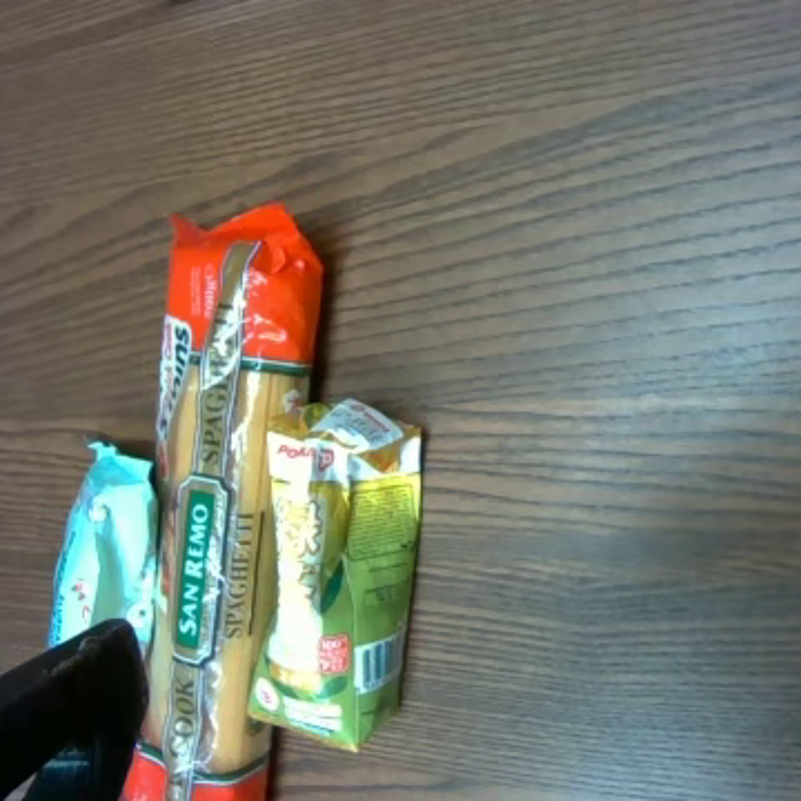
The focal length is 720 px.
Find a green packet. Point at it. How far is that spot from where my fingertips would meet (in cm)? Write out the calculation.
Where the fingertips would meet: at (490, 661), depth ≈ 9.5 cm
Green packet: at (343, 455), depth ≈ 28.4 cm
Forward = object depth − fingertip depth = 28.4 − 9.5 = 18.9 cm
Right of the fingertips ≈ -5.8 cm
Down from the fingertips ≈ -1.2 cm
Straight-line distance = √(forward² + right² + down²) = √(18.9² + (-5.8)² + (-1.2)²) = 19.8 cm
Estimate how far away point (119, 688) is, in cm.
8.9
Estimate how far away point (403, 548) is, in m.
0.309
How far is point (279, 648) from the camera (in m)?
0.283
